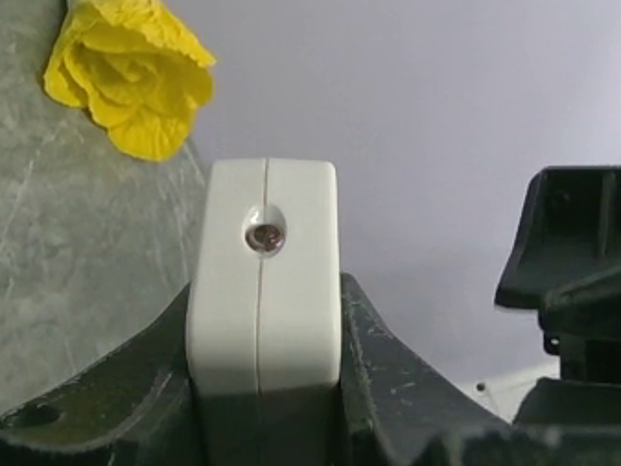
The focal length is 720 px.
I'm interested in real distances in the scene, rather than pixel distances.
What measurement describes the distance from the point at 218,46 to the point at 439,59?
0.26 meters

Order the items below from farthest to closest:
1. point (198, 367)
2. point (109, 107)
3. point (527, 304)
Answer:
point (109, 107) → point (527, 304) → point (198, 367)

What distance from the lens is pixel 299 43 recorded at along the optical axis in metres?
0.82

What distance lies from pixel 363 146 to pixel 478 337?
26.0cm

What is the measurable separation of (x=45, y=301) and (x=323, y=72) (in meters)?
0.48

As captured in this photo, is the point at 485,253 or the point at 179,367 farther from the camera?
the point at 485,253

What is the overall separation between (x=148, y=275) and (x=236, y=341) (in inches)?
20.00

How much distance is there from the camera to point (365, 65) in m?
0.82

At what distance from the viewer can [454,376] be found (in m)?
0.86

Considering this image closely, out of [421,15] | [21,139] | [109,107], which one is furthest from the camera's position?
[421,15]

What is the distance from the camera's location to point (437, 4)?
0.80m

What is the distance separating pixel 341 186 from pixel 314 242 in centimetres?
74.8

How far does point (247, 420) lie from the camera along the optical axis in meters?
0.10

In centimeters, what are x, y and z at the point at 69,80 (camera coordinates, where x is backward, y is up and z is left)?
(-57.1, 12.3, 19.3)

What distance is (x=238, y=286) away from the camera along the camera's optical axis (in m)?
0.09

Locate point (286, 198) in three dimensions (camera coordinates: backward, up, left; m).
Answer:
(-0.101, 0.005, 0.003)

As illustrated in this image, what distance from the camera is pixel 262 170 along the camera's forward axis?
0.10m

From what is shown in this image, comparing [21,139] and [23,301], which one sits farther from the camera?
[21,139]

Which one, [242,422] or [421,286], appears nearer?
[242,422]

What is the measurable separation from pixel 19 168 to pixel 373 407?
44.4 centimetres

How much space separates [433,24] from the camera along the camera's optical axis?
31.50 inches

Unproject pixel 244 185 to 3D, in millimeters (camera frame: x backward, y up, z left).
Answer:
(-103, 7, 9)

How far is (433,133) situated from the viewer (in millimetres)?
817
